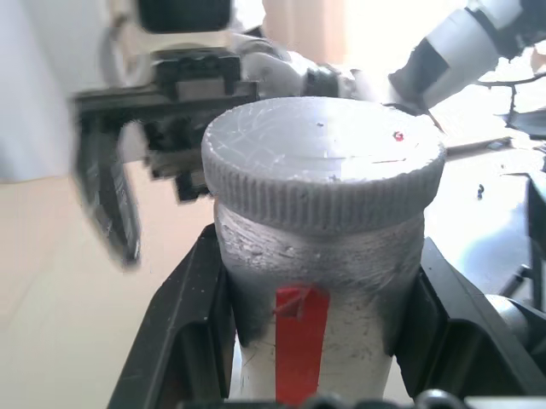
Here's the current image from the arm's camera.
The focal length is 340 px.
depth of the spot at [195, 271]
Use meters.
It's 0.069 m away.
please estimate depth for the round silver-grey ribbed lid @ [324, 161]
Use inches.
Around 2.3 in.
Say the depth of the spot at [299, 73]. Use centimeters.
Approximately 27.0 cm.
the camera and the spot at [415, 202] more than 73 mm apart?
no
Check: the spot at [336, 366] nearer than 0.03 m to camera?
no
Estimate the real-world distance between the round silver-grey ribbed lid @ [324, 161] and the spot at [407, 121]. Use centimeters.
It comes to 2.9 cm.
